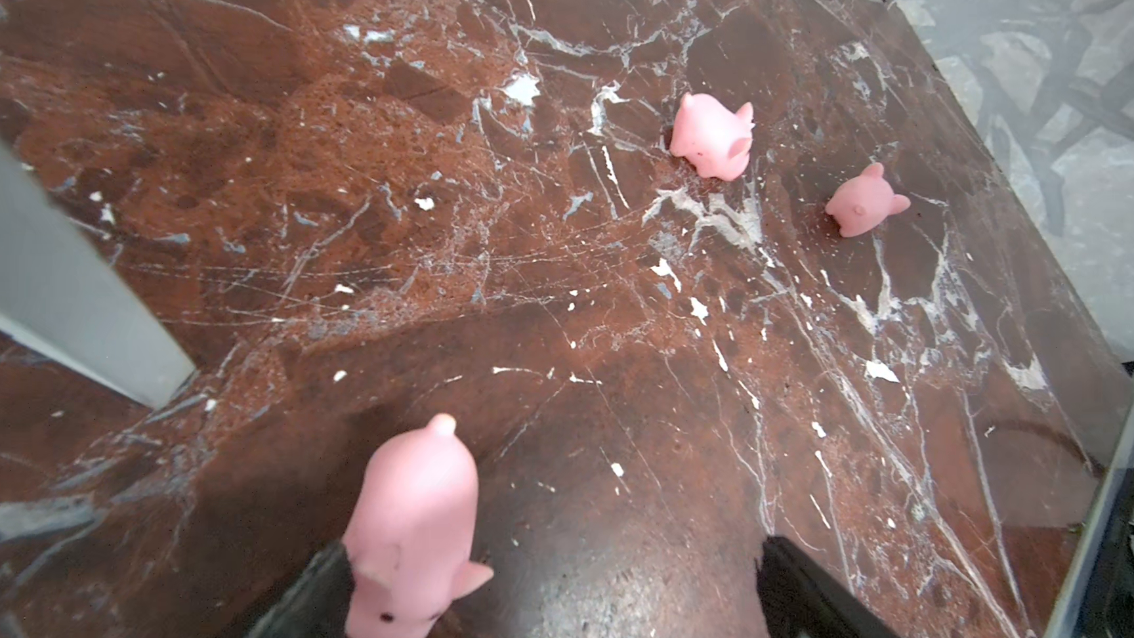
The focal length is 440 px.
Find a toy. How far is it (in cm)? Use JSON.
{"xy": [865, 202], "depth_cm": 26.8}
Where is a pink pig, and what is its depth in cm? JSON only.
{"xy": [410, 528], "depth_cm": 10.4}
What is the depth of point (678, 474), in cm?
17.1
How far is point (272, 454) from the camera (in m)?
0.118
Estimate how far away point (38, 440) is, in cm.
10.0
